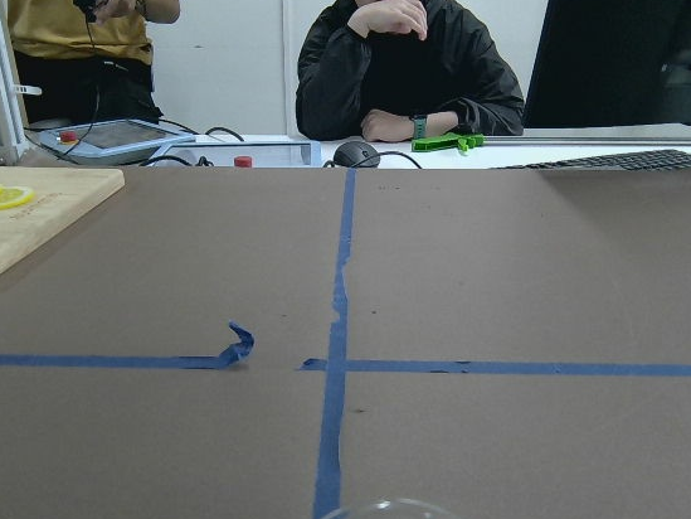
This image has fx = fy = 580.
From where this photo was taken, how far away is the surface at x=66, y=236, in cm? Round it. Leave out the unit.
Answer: 47
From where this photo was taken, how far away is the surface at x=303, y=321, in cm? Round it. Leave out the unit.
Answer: 35
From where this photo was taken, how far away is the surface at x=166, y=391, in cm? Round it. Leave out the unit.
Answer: 28
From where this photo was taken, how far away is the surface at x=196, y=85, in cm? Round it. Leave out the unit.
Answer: 247
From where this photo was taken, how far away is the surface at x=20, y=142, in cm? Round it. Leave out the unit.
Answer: 65
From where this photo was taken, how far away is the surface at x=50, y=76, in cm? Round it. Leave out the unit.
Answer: 161
